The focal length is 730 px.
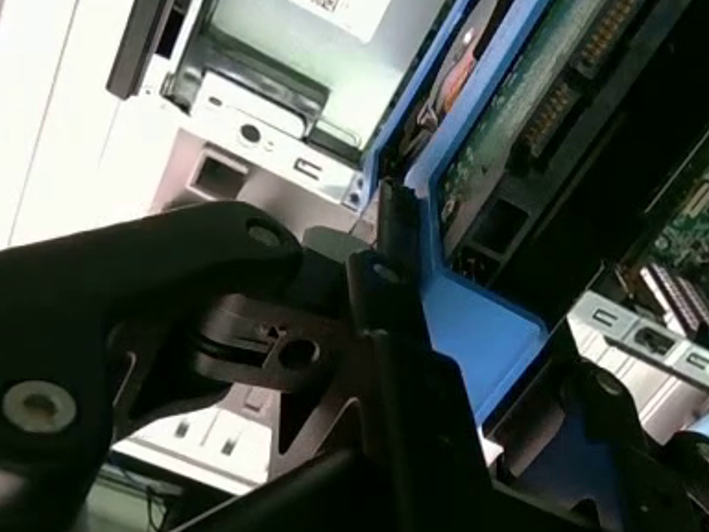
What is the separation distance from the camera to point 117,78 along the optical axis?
290 millimetres

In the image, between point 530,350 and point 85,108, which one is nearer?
point 530,350

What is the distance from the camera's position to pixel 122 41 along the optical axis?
0.28 metres

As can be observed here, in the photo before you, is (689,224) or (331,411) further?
(689,224)

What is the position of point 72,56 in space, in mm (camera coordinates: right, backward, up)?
(-168, -459, 125)

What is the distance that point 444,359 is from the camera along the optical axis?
0.316 feet

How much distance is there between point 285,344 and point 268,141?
200 millimetres

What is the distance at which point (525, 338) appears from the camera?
0.438ft

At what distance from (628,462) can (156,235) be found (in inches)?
2.78

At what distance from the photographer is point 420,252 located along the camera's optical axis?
0.14m

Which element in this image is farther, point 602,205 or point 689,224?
point 689,224

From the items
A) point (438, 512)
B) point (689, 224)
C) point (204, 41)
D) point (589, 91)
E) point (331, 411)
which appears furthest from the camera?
point (689, 224)

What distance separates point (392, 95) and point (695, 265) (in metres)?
0.28

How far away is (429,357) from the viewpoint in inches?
3.73

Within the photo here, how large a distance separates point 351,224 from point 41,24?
21.8 cm

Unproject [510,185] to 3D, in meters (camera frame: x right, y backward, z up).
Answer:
(0.028, -0.131, 0.014)

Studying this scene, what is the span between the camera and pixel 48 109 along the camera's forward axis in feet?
1.56

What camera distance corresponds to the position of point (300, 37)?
0.959 feet

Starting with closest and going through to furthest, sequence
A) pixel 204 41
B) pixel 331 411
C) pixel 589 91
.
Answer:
pixel 331 411 < pixel 589 91 < pixel 204 41

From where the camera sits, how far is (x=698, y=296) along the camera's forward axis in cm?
45.2

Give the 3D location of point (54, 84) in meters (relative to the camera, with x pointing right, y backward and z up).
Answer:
(-0.183, -0.467, 0.111)

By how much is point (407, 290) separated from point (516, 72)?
0.06 m

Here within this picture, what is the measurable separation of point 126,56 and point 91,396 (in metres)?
0.24
